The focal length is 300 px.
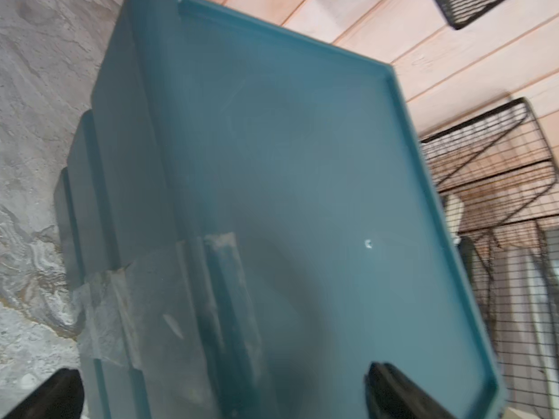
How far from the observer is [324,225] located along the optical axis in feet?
0.421

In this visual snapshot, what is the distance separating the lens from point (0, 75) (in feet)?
0.743

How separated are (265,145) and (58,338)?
234 mm

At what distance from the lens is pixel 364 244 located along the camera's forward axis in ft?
0.479

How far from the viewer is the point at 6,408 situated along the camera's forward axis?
0.606 ft

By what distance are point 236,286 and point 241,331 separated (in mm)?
11

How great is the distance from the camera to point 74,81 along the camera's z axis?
10.73 inches

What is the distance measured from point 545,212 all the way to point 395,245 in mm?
484

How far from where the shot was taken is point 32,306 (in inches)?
8.20

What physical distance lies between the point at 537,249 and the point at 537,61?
9.46 inches

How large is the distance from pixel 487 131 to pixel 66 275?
0.558m

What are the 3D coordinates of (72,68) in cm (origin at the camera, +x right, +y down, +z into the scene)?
(-21.2, -13.6, 27.4)

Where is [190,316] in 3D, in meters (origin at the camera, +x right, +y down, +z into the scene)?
(-0.025, 0.028, 0.081)

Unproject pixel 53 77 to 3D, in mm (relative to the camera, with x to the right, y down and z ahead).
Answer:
(-221, -122, 258)

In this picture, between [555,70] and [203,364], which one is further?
[555,70]

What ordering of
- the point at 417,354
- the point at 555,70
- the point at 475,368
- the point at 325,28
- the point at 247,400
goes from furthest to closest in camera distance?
the point at 555,70 → the point at 325,28 → the point at 475,368 → the point at 417,354 → the point at 247,400

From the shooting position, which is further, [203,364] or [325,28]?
[325,28]

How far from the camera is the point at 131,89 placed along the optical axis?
96 mm

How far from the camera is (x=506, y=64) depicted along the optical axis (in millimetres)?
430

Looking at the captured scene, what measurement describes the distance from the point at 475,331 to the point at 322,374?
0.139m

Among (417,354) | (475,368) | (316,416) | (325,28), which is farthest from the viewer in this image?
(325,28)

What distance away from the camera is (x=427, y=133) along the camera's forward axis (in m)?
0.531

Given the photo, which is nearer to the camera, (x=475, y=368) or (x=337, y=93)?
(x=337, y=93)
